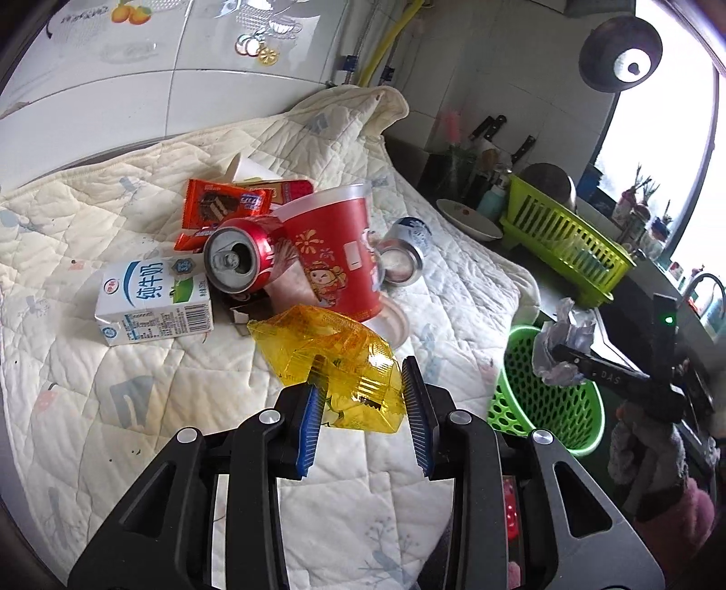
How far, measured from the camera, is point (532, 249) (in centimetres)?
62.0

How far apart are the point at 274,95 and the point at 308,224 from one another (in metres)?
0.39

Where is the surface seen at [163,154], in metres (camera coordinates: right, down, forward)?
(-0.279, -0.191, 0.275)

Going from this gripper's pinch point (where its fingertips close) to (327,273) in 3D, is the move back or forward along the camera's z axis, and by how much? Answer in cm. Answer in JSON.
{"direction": "forward", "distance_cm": 9.7}

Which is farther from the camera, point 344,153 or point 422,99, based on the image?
point 422,99

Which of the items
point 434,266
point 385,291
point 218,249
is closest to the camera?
point 218,249

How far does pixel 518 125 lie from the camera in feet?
2.36

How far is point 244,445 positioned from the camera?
0.06 meters

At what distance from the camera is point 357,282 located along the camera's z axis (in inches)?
9.18

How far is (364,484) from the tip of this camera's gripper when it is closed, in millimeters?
107

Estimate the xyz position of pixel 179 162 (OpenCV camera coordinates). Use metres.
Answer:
(-0.270, -0.191, 0.309)

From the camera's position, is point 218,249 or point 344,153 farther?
point 344,153

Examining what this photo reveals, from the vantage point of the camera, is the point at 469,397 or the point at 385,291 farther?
the point at 385,291

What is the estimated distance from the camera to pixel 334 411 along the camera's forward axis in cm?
11.0

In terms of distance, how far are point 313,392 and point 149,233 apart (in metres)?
0.35

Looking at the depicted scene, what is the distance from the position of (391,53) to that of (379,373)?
30.10 inches

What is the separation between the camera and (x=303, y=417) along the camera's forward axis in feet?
0.26

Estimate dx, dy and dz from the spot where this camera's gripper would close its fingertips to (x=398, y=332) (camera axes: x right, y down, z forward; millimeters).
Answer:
(33, 4, 145)

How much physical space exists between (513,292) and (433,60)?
680 millimetres

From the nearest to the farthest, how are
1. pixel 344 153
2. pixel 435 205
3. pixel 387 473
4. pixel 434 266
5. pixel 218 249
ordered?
pixel 387 473, pixel 218 249, pixel 434 266, pixel 344 153, pixel 435 205

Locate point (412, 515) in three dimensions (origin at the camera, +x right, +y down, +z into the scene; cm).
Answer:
(3.4, 16.0, 15.3)

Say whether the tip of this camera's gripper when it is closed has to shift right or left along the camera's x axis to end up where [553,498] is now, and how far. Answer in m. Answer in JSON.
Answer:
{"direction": "right", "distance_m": 0.043}

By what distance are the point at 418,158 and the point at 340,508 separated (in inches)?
32.15

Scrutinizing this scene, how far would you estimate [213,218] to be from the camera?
28.9 centimetres

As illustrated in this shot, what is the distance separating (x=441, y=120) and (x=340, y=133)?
0.42m

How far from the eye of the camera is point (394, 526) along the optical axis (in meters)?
0.14

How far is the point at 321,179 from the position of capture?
1.553 ft
